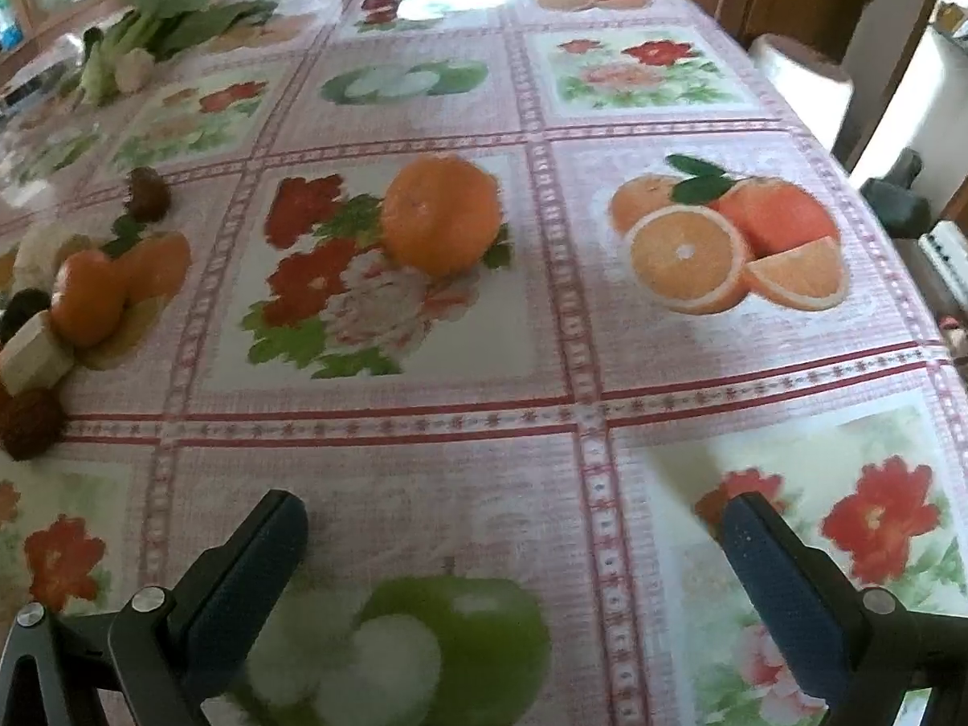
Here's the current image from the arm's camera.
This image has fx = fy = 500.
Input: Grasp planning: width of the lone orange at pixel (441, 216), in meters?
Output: Somewhere near 0.035 meters.
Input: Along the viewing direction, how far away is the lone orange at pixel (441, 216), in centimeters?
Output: I'd estimate 13.1 centimeters.
